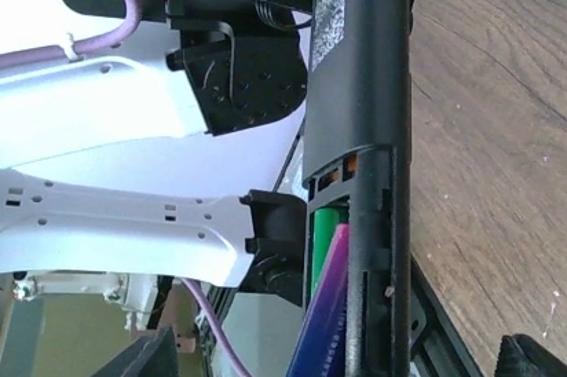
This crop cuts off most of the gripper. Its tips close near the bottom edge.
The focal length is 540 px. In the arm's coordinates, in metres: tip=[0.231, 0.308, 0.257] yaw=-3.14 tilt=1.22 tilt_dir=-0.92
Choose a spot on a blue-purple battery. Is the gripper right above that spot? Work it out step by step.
Blue-purple battery: pixel (315, 372)
Spot straight below the gripper: (358, 365)
Gap right in the image ~ -0.005 m
Gap up in the image ~ -0.001 m
Image right, in the arm's axes = (cos(yaw), sin(yaw)) = (cos(-3.14), sin(-3.14)) = (-1.000, -0.002)
Image up, in the arm's axes = (-sin(yaw), cos(yaw)) = (0.002, -1.000)
Move = gap right * image right + gap up * image up = -0.005 * (-1.000, -0.002) + (-0.001) * (0.002, -1.000) = (0.005, 0.001) m
Target = tip + move = (0.231, 0.308) + (0.005, 0.001) = (0.236, 0.309) m
Length of the move = sqrt(0.005**2 + 0.001**2) = 0.005 m
Lined up (within 0.02 m)? 0.005 < 0.02, so yes
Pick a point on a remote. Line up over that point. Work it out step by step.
Remote: pixel (375, 48)
Spot straight below the gripper: (358, 365)
Gap right in the image ~ 0.011 m
Gap up in the image ~ 0.060 m
Image right, in the arm's axes = (cos(yaw), sin(yaw)) = (cos(-3.14), sin(-3.14)) = (-1.000, -0.002)
Image up, in the arm's axes = (-sin(yaw), cos(yaw)) = (0.002, -1.000)
Move = gap right * image right + gap up * image up = 0.011 * (-1.000, -0.002) + 0.060 * (0.002, -1.000) = (-0.011, -0.060) m
Target = tip + move = (0.231, 0.308) + (-0.011, -0.060) = (0.220, 0.248) m
Length of the move = sqrt((-0.011)**2 + (-0.060)**2) = 0.061 m
Lined up already (within 0.02 m)? 0.061 >= 0.02, so no
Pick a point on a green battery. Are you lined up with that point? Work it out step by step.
Green battery: pixel (325, 241)
Spot straight below the gripper: (358, 365)
Gap right in the image ~ -0.012 m
Gap up in the image ~ 0.026 m
Image right, in the arm's axes = (cos(yaw), sin(yaw)) = (cos(-3.14), sin(-3.14)) = (-1.000, -0.002)
Image up, in the arm's axes = (-sin(yaw), cos(yaw)) = (0.002, -1.000)
Move = gap right * image right + gap up * image up = -0.012 * (-1.000, -0.002) + 0.026 * (0.002, -1.000) = (0.012, -0.026) m
Target = tip + move = (0.231, 0.308) + (0.012, -0.026) = (0.243, 0.282) m
Length of the move = sqrt(0.012**2 + (-0.026)**2) = 0.029 m
Lined up (within 0.02 m)? 0.029 >= 0.02, so no
